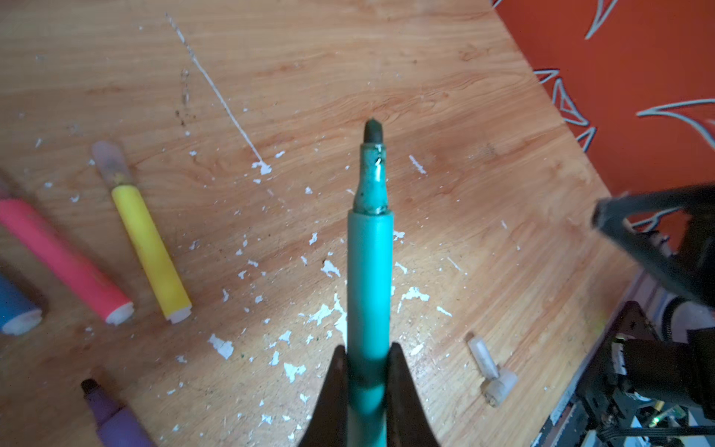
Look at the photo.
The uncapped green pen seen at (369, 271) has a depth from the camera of 7.8 cm.
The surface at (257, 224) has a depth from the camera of 21.7 cm.
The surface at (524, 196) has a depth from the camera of 36.3 cm.
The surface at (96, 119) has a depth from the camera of 19.6 cm.
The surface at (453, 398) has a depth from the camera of 23.6 cm.
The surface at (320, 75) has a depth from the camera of 29.1 cm.
